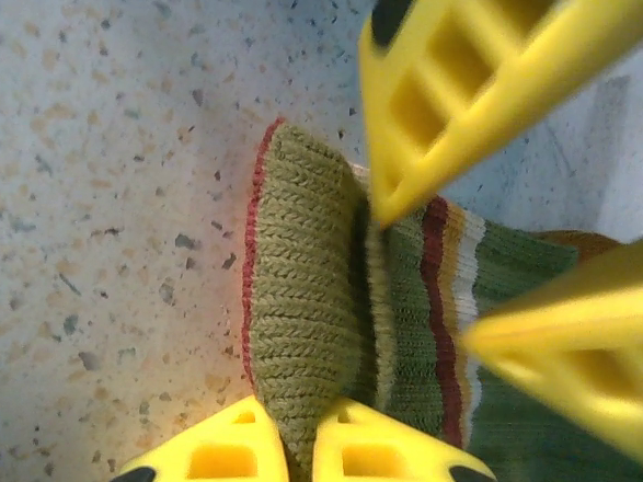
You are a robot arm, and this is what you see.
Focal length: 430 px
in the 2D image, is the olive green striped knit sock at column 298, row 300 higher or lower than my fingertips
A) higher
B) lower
A
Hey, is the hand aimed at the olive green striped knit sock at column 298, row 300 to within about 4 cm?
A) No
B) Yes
B
